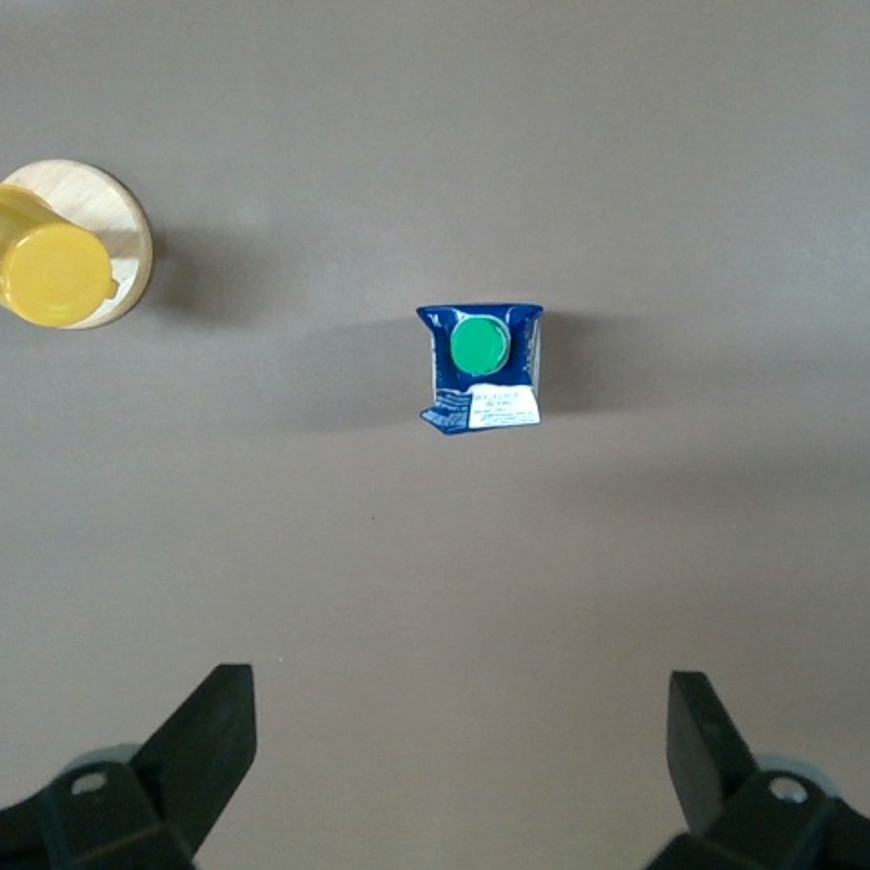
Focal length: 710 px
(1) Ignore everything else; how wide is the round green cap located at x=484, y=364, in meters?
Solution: Roughly 0.032 m.
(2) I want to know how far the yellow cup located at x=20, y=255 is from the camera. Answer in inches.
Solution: Roughly 16.0 in.
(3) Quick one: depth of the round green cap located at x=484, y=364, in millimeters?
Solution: Roughly 377 mm.
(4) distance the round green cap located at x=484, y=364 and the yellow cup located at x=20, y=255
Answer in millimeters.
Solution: Roughly 280 mm.
